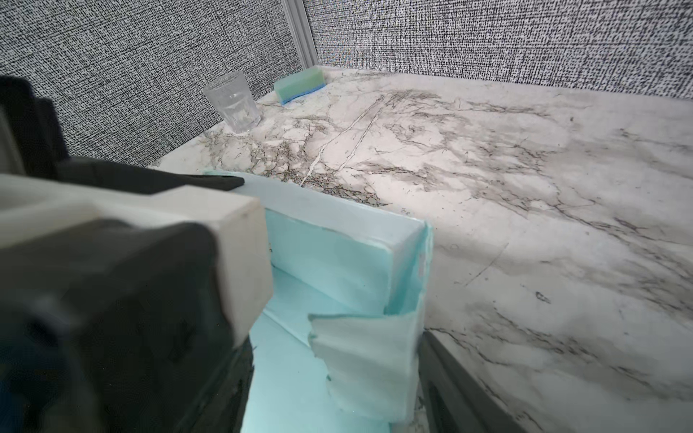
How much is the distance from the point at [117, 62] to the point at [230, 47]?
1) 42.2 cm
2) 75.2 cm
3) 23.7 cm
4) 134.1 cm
3)
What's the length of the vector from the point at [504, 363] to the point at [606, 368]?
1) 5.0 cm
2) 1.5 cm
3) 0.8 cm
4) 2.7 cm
1)
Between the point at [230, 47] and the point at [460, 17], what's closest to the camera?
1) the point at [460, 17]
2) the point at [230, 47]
1)
